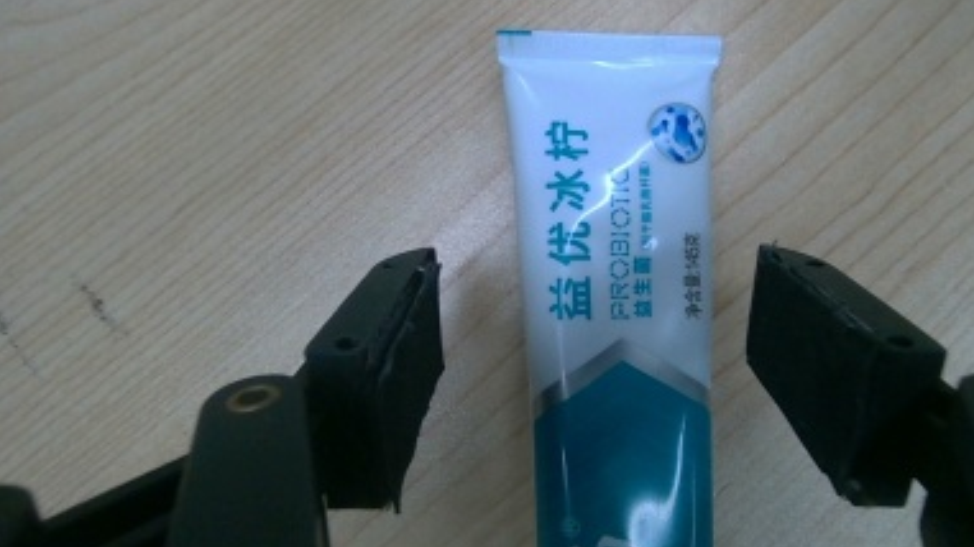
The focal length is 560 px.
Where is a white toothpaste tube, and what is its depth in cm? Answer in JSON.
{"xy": [609, 93], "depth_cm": 11.0}
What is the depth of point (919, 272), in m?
0.117
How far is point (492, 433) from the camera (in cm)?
12.1
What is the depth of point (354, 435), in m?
0.067
